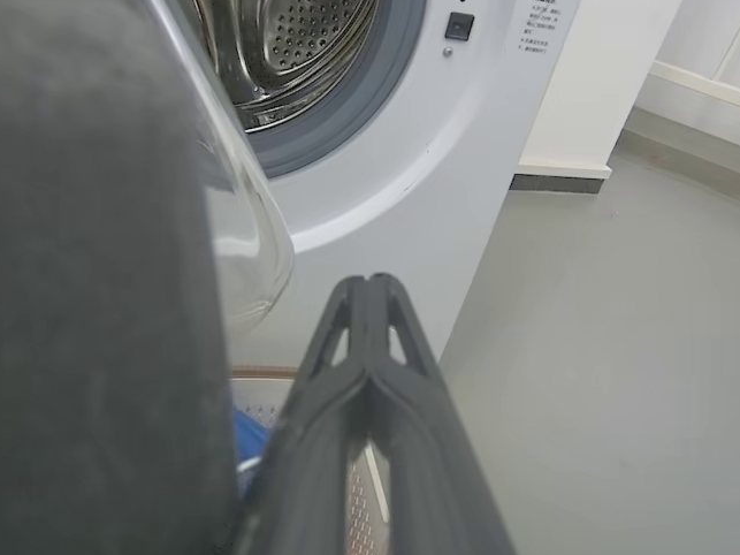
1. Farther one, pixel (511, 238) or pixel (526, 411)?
Pixel (511, 238)
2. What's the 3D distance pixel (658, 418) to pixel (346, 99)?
Around 65.3 centimetres
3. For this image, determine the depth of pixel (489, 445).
Around 72.7 centimetres
